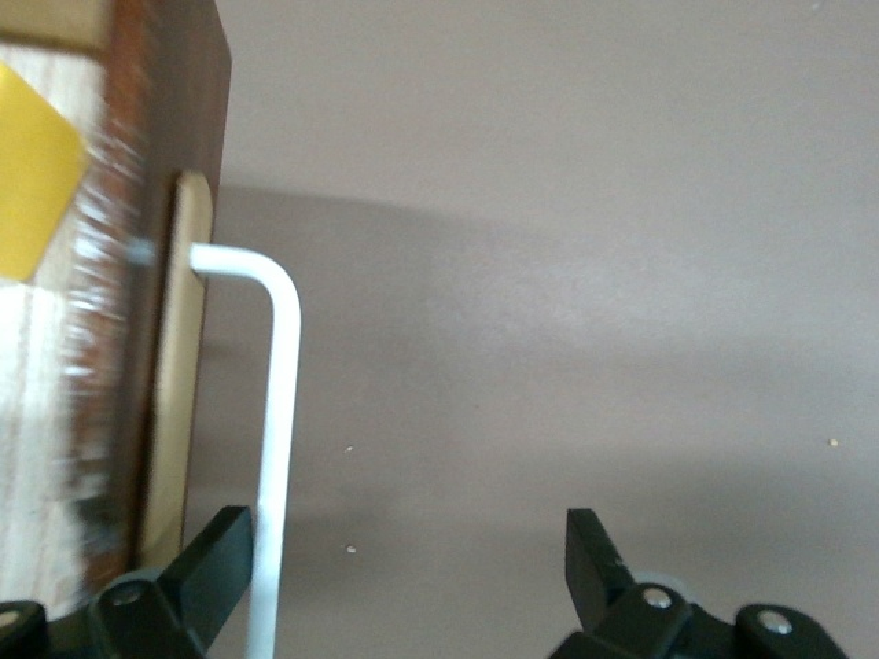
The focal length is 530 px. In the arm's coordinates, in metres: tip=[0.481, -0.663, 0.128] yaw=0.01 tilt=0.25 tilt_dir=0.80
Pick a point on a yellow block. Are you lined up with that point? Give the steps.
Yellow block: pixel (32, 179)
Going straight down, the gripper lands at: (383, 467)
Error right in the picture ≈ -0.111 m
Error up in the picture ≈ 0.110 m
Picture right, in the arm's axes = (cos(yaw), sin(yaw)) = (cos(0.01), sin(0.01)) = (1.000, 0.010)
Picture up, in the arm's axes = (-sin(yaw), cos(yaw)) = (-0.010, 1.000)
Move = error right · picture right + error up · picture up = -0.111 · (1.000, 0.010) + 0.110 · (-0.010, 1.000) = (-0.112, 0.109) m
New position = tip + move = (0.481, -0.663) + (-0.112, 0.109) = (0.369, -0.554) m
Distance to move = √((-0.112)² + 0.109²) = 0.156 m
Lined up (within 0.02 m)? 0.156 ≥ 0.02, so no
